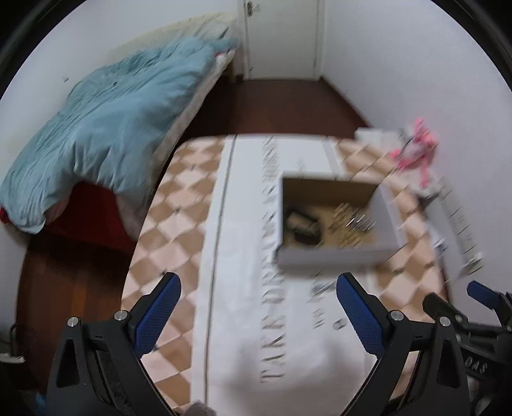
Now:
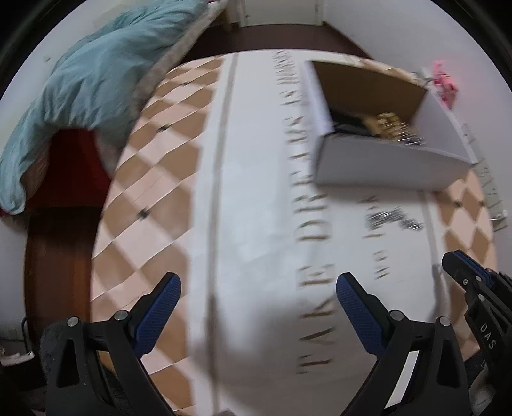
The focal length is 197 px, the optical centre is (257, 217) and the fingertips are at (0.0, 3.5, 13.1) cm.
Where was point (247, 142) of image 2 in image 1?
[236, 233]
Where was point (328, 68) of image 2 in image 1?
[294, 183]
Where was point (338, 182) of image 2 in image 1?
[292, 266]
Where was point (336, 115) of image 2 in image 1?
[298, 216]
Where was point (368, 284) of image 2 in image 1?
[307, 331]
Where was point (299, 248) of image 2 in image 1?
[263, 306]
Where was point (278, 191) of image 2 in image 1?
[254, 270]
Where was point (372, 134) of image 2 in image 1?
[322, 232]
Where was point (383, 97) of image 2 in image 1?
[340, 194]
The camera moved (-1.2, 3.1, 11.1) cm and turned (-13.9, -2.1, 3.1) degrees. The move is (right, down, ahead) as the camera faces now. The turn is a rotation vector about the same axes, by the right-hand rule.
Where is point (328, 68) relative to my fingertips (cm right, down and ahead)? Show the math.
Same point in image 1: (294, 183)
Lens distortion: too large to triangulate
Depth ≈ 15.7 cm
Right of the camera ≈ 7.6 cm
Down from the camera ≈ -16.0 cm
From the fingertips = (right, down, depth) − fingertips = (7.6, -16.0, 15.7) − (0.0, 3.5, 13.1) = (7.6, -19.5, 2.6) cm
If I closed now, would that point be between the fingertips? no
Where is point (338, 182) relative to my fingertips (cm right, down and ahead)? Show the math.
Same point in image 1: (292, 266)
Lens distortion: too large to triangulate
Depth ≈ 16.8 cm
Right of the camera ≈ 7.4 cm
Down from the camera ≈ -3.2 cm
From the fingertips = (right, down, depth) − fingertips = (7.4, -3.2, 16.8) − (0.0, 3.5, 13.1) = (7.4, -6.7, 3.7) cm
If I closed now, would that point be between the fingertips? no
